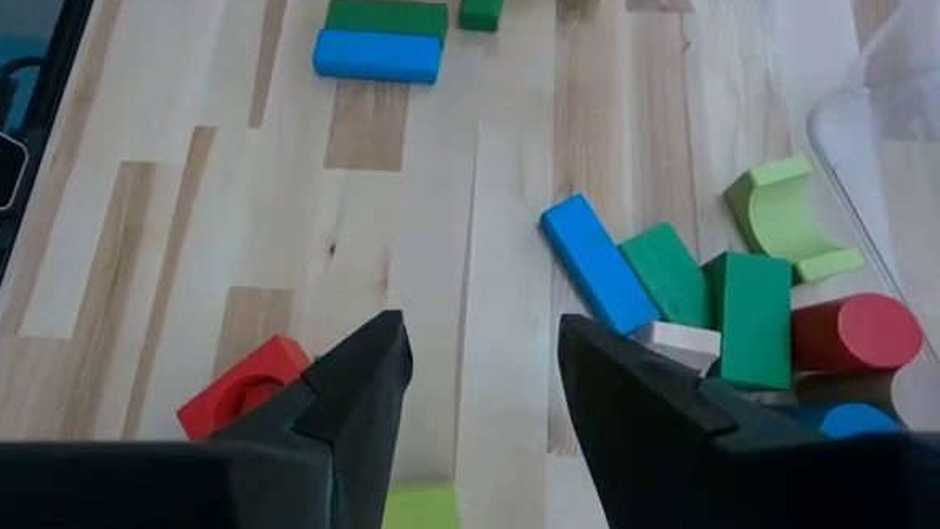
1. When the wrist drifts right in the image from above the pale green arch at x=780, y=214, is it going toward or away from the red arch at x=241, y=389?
away from
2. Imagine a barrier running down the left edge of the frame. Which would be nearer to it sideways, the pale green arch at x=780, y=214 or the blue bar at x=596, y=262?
the blue bar
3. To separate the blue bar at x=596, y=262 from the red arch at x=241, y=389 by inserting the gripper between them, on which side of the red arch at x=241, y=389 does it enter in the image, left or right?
right
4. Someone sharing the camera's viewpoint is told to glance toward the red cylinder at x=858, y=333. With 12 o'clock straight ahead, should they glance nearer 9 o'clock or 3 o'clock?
3 o'clock
